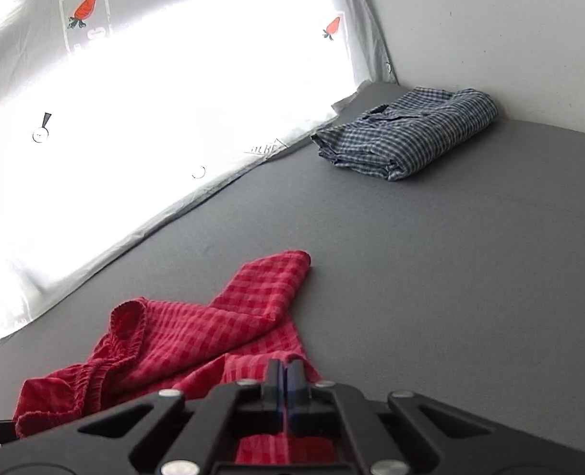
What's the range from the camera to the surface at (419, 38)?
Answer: 620 mm
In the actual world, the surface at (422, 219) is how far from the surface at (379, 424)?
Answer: 391 mm
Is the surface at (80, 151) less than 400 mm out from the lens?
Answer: no
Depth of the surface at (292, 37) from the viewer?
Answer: 663 mm
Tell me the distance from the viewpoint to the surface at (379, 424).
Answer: 70 mm
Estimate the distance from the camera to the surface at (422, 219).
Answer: 429 mm
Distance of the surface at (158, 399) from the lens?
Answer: 80 mm
